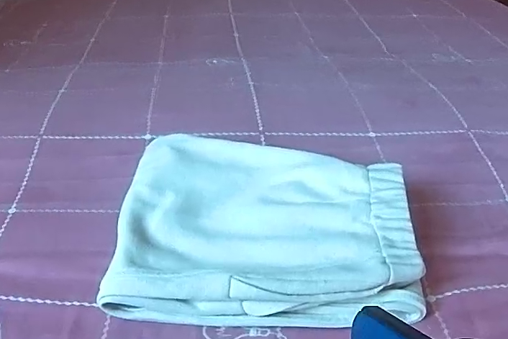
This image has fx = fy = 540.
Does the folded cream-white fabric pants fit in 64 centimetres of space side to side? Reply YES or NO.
YES.
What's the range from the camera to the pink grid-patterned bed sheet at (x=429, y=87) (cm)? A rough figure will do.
82 centimetres.
